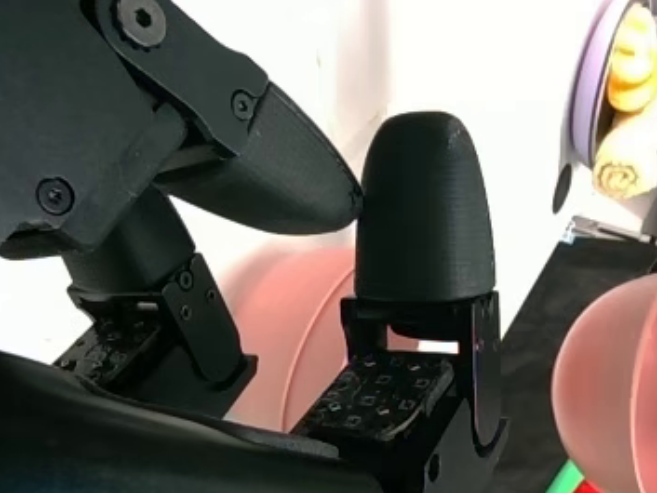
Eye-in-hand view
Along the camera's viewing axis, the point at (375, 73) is 41.2cm out.
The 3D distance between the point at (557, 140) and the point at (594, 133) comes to 3.6cm.
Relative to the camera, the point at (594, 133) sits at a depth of 71.0cm.
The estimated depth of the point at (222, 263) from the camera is 34.3cm.
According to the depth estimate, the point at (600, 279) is 103.8cm from the camera.
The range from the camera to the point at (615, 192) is 72.2cm.
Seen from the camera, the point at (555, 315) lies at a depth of 101.7cm.
